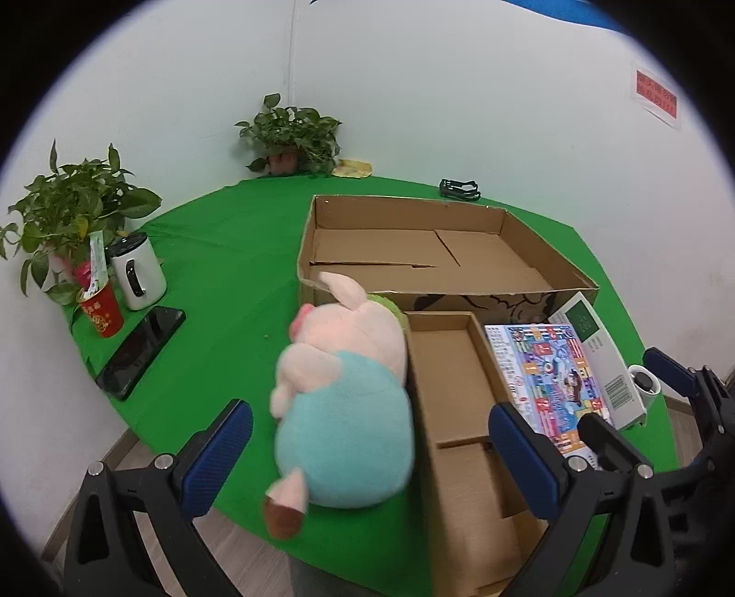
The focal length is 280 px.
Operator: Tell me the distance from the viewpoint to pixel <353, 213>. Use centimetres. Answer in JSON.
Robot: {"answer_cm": 57}
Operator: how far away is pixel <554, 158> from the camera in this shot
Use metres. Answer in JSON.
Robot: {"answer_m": 0.84}
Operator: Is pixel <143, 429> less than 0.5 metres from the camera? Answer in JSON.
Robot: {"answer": true}
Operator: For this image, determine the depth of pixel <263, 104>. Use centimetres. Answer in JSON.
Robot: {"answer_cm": 95}
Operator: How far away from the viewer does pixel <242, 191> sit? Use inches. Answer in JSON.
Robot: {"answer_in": 36}
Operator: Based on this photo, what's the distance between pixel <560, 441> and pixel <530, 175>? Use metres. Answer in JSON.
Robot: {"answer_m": 1.15}
